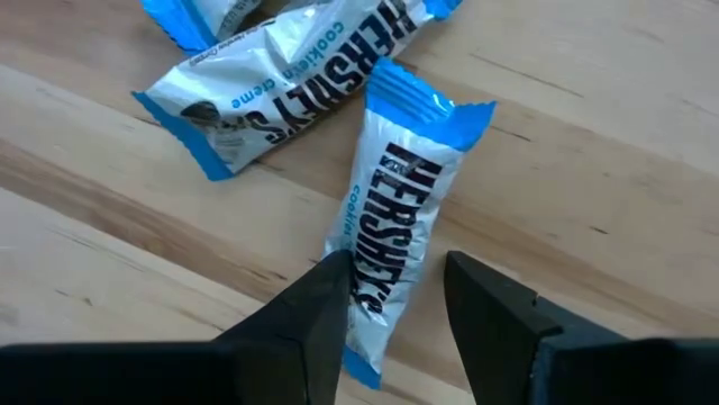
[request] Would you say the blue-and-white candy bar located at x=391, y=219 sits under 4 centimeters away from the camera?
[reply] No.
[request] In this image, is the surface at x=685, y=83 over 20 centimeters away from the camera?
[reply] No.
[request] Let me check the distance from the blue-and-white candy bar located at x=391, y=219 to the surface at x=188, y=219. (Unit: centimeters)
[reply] 6.6 centimeters.
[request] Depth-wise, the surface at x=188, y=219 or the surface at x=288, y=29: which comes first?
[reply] The surface at x=288, y=29.
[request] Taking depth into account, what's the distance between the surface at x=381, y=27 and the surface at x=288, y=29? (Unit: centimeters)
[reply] 2.0 centimeters.
